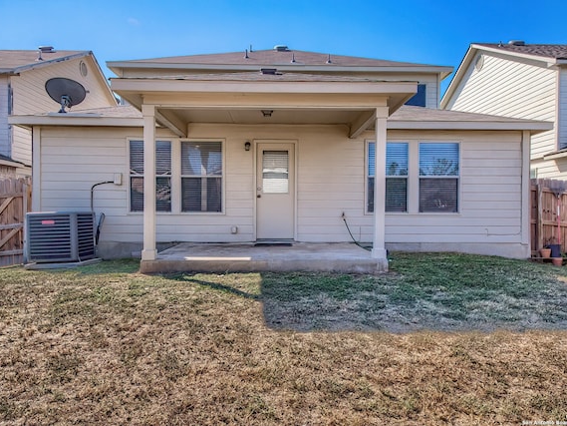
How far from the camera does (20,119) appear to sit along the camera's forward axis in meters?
6.29

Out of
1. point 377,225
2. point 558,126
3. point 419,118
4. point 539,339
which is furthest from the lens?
point 558,126

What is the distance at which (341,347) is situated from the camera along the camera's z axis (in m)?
2.62

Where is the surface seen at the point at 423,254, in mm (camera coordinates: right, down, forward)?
(2573, 771, 6445)

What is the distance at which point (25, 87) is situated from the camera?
1057cm

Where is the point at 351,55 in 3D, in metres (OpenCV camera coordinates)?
(2.45, -5.69, 12.67)

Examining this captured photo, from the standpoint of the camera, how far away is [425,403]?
6.34ft

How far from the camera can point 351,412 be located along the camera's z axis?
1.86m

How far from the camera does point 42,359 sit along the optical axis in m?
2.47

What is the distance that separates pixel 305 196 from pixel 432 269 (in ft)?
8.85

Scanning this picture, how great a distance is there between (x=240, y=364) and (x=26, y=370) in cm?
139

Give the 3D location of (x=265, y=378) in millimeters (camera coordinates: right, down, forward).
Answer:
(-112, 1036, 2205)

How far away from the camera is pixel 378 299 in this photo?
3.79 metres

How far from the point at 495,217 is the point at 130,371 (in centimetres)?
684

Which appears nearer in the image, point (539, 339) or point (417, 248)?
point (539, 339)

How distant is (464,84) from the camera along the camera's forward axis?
1383 centimetres

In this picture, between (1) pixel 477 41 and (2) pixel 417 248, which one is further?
(1) pixel 477 41

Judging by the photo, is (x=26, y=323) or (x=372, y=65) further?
(x=372, y=65)

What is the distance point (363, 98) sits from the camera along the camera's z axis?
16.4ft

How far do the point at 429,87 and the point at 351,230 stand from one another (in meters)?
7.03

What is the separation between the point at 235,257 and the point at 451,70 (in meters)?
9.84

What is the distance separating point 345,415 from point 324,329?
1126 mm

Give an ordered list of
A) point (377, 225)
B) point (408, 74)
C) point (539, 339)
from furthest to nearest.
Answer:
1. point (408, 74)
2. point (377, 225)
3. point (539, 339)
